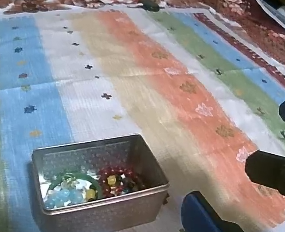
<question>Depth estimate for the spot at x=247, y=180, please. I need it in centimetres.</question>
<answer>41.5cm or so.</answer>
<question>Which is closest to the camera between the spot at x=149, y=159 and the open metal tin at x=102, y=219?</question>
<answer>The open metal tin at x=102, y=219, it seems.</answer>
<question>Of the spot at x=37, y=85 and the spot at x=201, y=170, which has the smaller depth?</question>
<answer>The spot at x=201, y=170.</answer>
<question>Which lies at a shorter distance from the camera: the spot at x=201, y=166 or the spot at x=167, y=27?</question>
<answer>the spot at x=201, y=166</answer>
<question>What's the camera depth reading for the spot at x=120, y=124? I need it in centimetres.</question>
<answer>Its depth is about 45.6cm.</answer>
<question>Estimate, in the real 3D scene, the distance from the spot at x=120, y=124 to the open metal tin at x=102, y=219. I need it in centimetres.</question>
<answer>It comes to 20.2cm.</answer>
